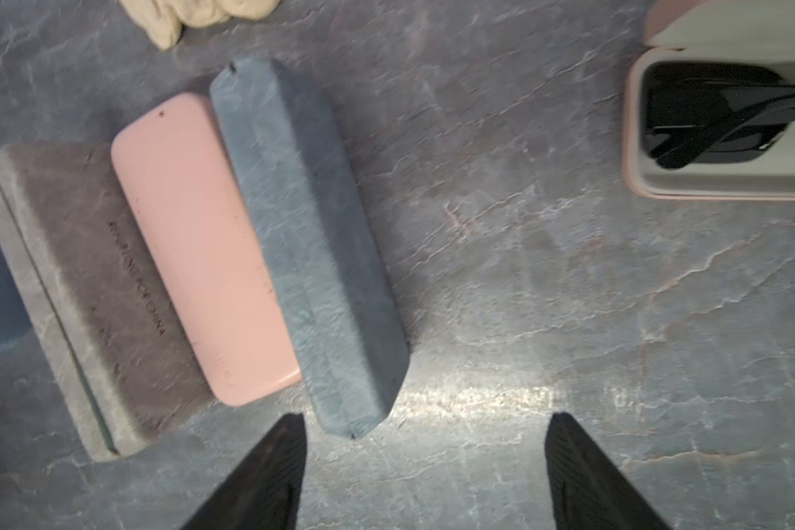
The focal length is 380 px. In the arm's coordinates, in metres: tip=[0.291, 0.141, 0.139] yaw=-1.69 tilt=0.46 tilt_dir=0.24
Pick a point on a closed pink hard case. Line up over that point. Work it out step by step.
Closed pink hard case: at (204, 248)
Where the gripper would land: (460, 306)
Gap right in the image ≈ -0.140 m
Gap up in the image ≈ 0.031 m
Image right, in the arm's axes = (cos(yaw), sin(yaw)) = (cos(-1.69), sin(-1.69)) = (-0.119, -0.993)
Image up, in the arm's axes = (-sin(yaw), cos(yaw)) = (0.993, -0.119)
Move = gap right × image right + gap up × image up = -0.140 × (-0.119, -0.993) + 0.031 × (0.993, -0.119) = (0.047, 0.135) m
Goal = tip + move = (0.291, 0.141) + (0.047, 0.135) = (0.338, 0.276) m
Length of the move = √(0.047² + 0.135²) = 0.143 m
Already lined up (within 0.02 m)? 0.143 ≥ 0.02, so no
